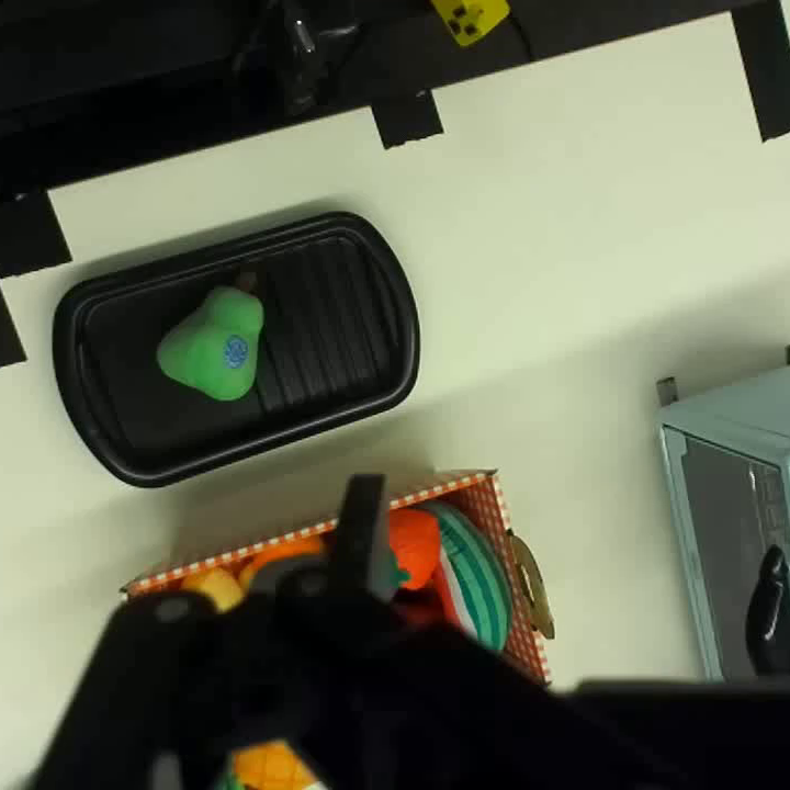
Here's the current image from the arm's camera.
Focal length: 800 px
Any idea how wide the green pear at pixel 212,346 is, in inches? Just the number.
Answer: 2.3
Any idea how wide the blk tray at pixel 322,319 is, in inches? Just the number.
Answer: 6.2
Estimate the camera's range to the melon at pixel 481,587. Answer in inches. Just the number.
Answer: 21.6
How long is the blk tray at pixel 322,319, as best you can tell, in inches? Just the number.
Answer: 10.3
Tell me the distance between the camera and the counter at pixel 541,275. Answer in inches. Just the number.
Answer: 26.1
